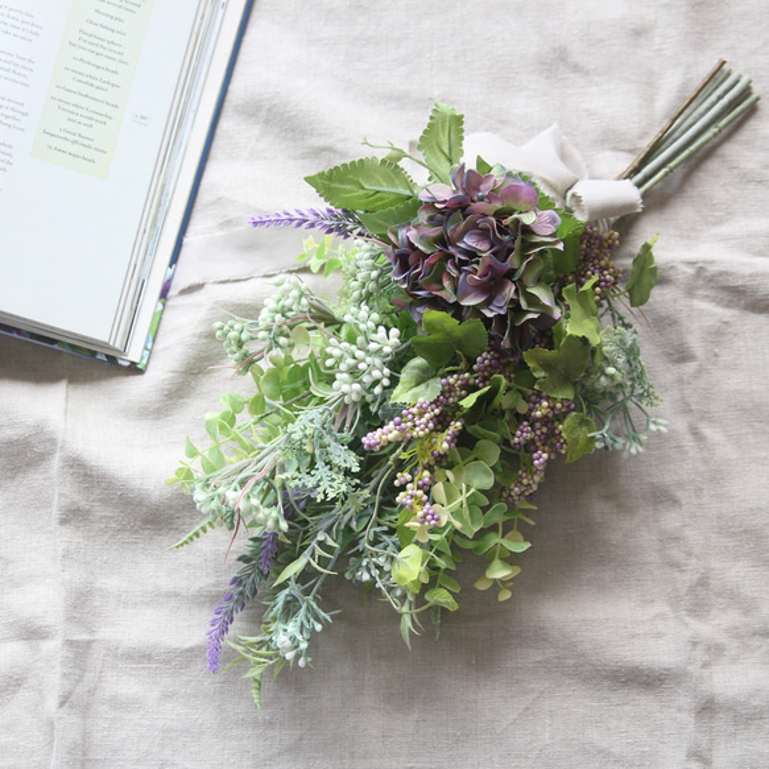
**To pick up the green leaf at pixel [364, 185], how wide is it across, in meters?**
I'd say 0.028 m.

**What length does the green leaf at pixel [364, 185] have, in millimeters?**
60 mm or so.

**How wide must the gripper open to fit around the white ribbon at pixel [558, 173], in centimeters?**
My estimate is 3.4 cm.

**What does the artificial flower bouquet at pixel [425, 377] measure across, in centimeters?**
Looks like 21.6 cm.

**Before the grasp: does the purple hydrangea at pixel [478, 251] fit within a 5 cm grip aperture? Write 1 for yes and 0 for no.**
0

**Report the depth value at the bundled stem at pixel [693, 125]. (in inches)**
It's about 27.1 in away.

